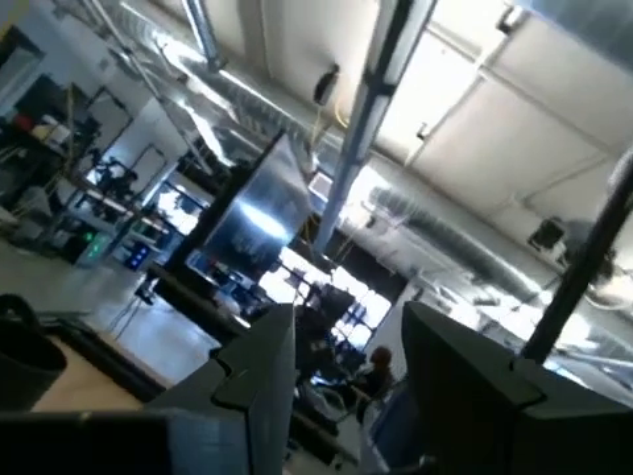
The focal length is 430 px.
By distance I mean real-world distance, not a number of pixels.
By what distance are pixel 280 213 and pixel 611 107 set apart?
1.96 metres

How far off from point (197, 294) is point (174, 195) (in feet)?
13.91

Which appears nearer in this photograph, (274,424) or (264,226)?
(274,424)

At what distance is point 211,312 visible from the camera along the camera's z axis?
47.38 inches

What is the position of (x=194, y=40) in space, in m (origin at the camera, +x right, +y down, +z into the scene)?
(-1.169, -1.887, 4.057)

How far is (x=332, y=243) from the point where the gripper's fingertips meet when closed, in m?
5.17

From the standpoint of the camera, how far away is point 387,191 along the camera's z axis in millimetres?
4314

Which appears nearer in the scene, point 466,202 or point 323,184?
point 466,202

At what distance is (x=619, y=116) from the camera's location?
233.8cm

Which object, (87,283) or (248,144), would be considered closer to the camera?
(87,283)

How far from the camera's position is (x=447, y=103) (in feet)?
9.89

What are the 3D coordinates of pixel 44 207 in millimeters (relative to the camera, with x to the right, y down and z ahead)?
(-2823, -308, 4331)

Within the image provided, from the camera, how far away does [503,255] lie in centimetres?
400.3

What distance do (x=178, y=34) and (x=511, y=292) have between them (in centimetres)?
416.4

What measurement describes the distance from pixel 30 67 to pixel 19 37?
1.142ft

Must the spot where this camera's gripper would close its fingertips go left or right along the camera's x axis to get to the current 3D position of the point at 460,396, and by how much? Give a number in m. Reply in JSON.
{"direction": "right", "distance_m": 0.018}

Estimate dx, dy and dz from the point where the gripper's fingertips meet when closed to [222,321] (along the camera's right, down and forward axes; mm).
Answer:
(-274, 216, 1087)

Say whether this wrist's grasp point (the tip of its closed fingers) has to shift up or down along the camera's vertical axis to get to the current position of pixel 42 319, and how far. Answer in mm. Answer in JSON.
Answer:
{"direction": "down", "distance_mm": 120}

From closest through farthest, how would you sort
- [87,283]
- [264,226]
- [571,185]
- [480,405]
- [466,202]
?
[480,405], [264,226], [571,185], [466,202], [87,283]

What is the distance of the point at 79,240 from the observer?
15.359 ft

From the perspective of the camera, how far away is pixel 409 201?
4.16 metres

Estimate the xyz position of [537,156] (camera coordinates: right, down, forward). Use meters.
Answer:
(1.512, -0.556, 2.951)

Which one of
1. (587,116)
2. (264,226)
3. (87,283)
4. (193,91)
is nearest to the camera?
(264,226)

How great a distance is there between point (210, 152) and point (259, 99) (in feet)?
4.86

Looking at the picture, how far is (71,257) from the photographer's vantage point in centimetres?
472.9

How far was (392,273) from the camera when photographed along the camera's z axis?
517.9cm

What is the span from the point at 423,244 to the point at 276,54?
99.89 inches
